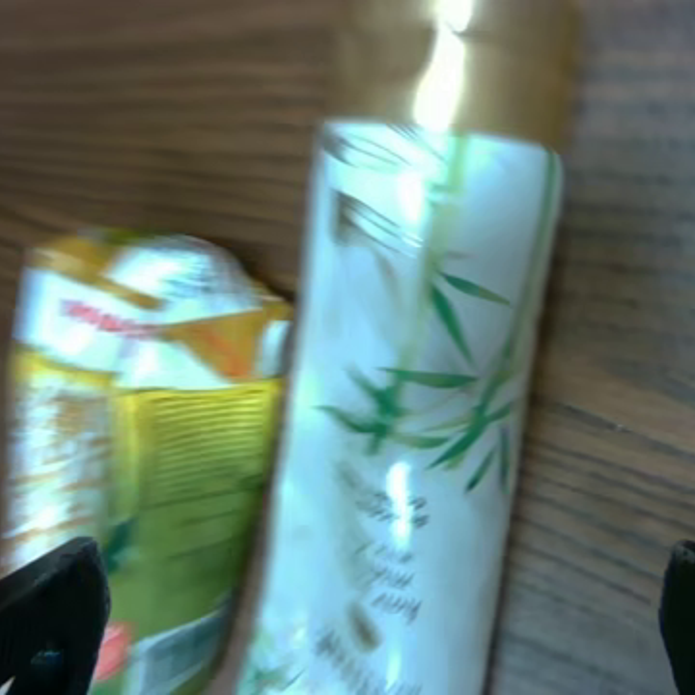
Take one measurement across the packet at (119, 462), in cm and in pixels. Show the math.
Real size ≈ 6.3 cm
Edges: (12, 449), (265, 482)
Size in the image = √((265 - 12)² + (482 - 449)²) = 255 px
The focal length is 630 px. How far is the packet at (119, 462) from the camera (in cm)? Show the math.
Distance = focal length · real size / size in the image = 630 · 6.3 / 255 = 15.6 cm
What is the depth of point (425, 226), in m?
0.118
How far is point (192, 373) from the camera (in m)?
0.152
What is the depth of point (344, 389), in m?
0.130
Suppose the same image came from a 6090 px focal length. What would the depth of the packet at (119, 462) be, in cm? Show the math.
Distance = focal length · real size / size in the image = 6090 · 6.3 / 255 = 150.5 cm
